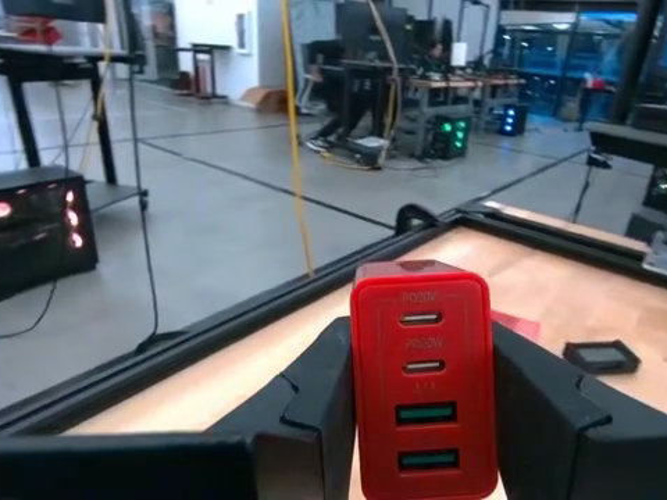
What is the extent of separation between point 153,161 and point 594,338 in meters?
4.29

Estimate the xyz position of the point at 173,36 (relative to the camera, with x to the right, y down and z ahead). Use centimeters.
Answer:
(-218.8, -293.4, 639.8)

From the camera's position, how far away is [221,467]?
37 millimetres

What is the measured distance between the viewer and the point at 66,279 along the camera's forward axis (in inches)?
88.25

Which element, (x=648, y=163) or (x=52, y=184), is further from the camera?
(x=52, y=184)

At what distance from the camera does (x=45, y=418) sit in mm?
326

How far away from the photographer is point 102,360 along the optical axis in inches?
66.90

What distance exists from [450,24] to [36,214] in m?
4.44

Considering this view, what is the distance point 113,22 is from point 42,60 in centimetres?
42.5

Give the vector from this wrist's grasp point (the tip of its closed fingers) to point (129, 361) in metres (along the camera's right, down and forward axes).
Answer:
(-0.183, 0.071, 0.270)

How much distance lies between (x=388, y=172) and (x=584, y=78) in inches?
108.72

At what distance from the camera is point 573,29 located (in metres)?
4.85

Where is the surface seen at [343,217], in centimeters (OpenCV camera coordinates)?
(8.2, -22.8, 317.4)

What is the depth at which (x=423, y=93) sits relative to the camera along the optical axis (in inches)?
179.86

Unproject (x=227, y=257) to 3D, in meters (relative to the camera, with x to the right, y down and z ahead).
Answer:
(-0.572, 0.043, 2.518)

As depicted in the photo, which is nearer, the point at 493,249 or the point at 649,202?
the point at 493,249

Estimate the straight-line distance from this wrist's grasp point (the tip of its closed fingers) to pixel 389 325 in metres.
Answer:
0.02

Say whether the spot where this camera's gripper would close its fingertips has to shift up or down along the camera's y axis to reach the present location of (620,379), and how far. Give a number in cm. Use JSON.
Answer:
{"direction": "down", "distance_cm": 10.2}

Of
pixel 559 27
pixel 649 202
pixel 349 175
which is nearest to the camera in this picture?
pixel 649 202

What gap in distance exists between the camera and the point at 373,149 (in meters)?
4.31

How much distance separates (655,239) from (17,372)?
1911mm

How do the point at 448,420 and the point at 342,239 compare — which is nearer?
the point at 448,420

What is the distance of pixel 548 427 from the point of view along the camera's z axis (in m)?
0.07

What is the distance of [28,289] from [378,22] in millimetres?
3511

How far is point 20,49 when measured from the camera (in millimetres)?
2489

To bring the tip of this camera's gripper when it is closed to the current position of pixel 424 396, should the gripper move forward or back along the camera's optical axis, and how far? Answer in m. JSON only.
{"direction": "back", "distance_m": 0.020}

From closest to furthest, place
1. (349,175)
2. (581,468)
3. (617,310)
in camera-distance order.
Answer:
(581,468), (617,310), (349,175)
